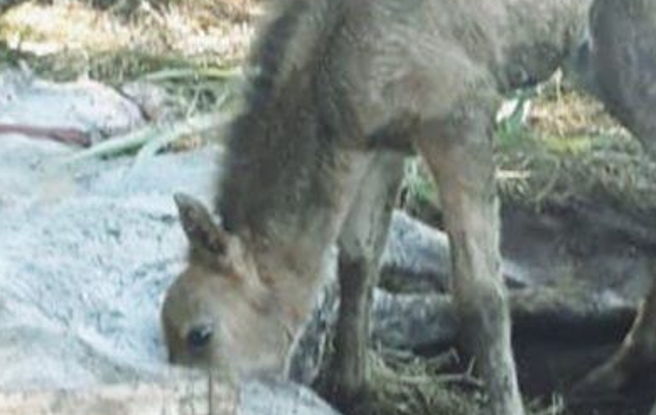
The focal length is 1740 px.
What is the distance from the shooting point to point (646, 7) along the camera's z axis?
530cm

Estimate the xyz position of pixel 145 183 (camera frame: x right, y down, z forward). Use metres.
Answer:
(-0.64, -0.09, 6.11)

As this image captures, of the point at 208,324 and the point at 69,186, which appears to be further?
the point at 69,186

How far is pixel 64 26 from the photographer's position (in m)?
8.98

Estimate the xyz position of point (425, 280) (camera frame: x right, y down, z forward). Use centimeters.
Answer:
(36, 27, 635)

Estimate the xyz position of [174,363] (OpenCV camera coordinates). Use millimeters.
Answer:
(-437, 444, 4947)

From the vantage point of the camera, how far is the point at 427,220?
6776 millimetres

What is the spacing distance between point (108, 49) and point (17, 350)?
13.3 feet

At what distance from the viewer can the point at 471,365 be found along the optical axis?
5.89 m

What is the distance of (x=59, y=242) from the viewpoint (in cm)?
539

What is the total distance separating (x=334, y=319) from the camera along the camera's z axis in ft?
18.9

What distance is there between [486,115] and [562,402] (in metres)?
1.15

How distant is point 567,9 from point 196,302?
141 centimetres

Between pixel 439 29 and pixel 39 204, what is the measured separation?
1.58 metres

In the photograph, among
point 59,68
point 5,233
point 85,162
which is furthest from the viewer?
point 59,68

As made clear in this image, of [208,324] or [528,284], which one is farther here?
[528,284]

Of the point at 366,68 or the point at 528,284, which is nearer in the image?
the point at 366,68

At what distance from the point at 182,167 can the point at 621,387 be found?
68.1 inches

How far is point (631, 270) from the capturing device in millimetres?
6412

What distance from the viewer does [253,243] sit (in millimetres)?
5086

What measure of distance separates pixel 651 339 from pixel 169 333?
1.72 meters

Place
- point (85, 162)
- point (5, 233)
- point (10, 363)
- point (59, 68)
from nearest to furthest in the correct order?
point (10, 363) < point (5, 233) < point (85, 162) < point (59, 68)

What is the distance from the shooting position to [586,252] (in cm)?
657
